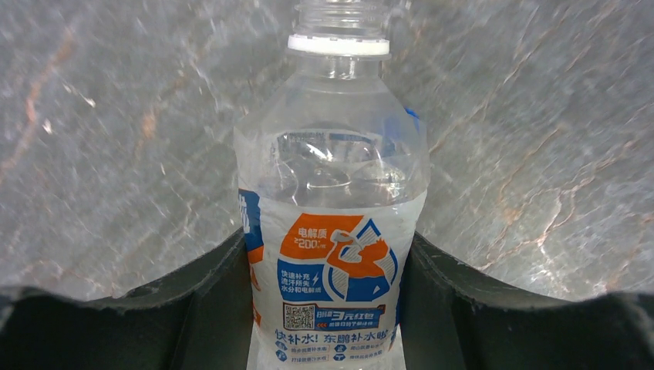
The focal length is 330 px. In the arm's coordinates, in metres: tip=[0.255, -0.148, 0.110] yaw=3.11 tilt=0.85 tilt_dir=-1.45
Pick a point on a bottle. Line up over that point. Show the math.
Bottle: pixel (330, 144)
Going straight down, the gripper lands at: (327, 227)
Gap right in the image: about 0.011 m
Gap up in the image: about 0.032 m
Image right, in the arm's axes = (cos(yaw), sin(yaw)) = (cos(3.11), sin(3.11)) = (-1.000, 0.032)
Image up, in the arm's axes = (-sin(yaw), cos(yaw)) = (-0.032, -1.000)
Move = gap right * image right + gap up * image up = 0.011 * (-1.000, 0.032) + 0.032 * (-0.032, -1.000) = (-0.012, -0.032) m
Goal = tip + move = (0.255, -0.148) + (-0.012, -0.032) = (0.243, -0.180) m
Distance to move = sqrt((-0.012)^2 + (-0.032)^2) = 0.034 m
Lined up before moving (within 0.02 m)? 0.034 >= 0.02, so no
